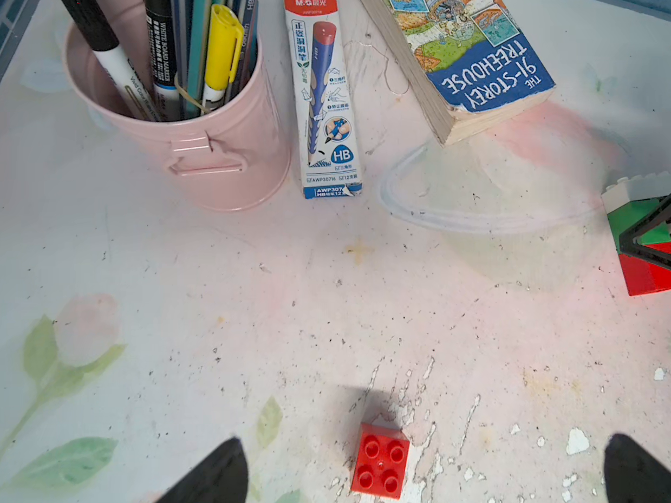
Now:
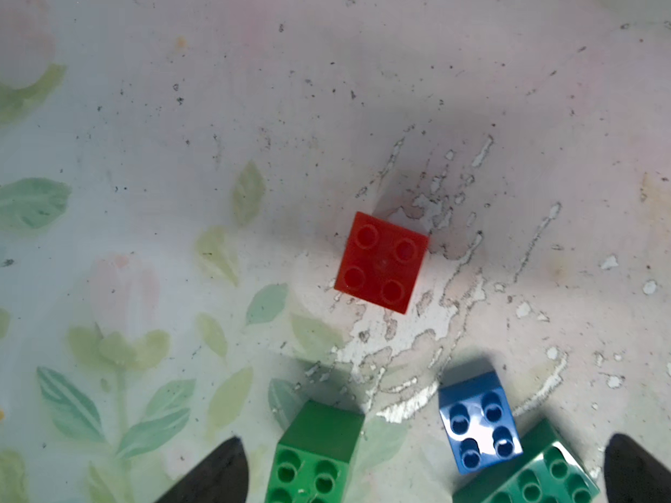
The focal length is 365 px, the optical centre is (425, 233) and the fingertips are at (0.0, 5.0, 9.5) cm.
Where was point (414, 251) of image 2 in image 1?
[403, 452]
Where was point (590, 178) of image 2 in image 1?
[494, 376]
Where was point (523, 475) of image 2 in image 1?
out of view
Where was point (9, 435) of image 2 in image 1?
out of view
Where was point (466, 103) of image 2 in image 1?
[415, 338]
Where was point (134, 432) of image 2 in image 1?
out of view
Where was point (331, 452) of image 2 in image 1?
out of view
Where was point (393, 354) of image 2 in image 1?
out of view
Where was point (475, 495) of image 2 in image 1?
out of view
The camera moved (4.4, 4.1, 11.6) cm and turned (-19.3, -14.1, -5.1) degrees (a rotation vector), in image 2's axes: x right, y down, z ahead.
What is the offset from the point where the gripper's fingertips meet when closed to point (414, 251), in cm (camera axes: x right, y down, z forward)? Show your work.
Same point in image 1: (403, 452)
Lens distortion: small
Without the rotation = (403, 452) rotated by (19.3, 14.1, 5.1) degrees = (479, 311)
Shift in x = 479 - 414 = 65 px
Pixels from centre = 479 - 425 = 54 px
Depth = (focal length * move right - pixels from centre * move ahead) / shift = (365 * 4.4 - 54 * 11.6) / 65 = (1606 - 626.4) / 65 = 979.6 / 65 = 15.1 cm
Right of the camera = (x - centre x) * depth / focal length = (414 - 425) * 15.1 / 365 = -0.5 cm
Down from the camera = (y - centre y) * depth / focal length = (251 - 233) * 15.1 / 365 = 0.7 cm
Offset = (right, down, depth) - fingertips = (-0.5, 0.7, 15.1) - (0.0, 5.0, 9.5) = (-0.5, -4.3, 5.6) cm
Would closing now pinch that exact spot? no
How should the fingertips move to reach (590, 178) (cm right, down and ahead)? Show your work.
Same point in image 1: (494, 376)
Lens distortion: small, but non-square pixels can throw off triangulation
Estimated depth ≈ 18.2 cm
Right of the camera ≈ 8.3 cm
Down from the camera ≈ -2.6 cm
Offset = (right, down, depth) - fingertips = (8.3, -2.6, 18.2) - (0.0, 5.0, 9.5) = (8.3, -7.6, 8.7) cm
Would closing now pinch that exact spot? no
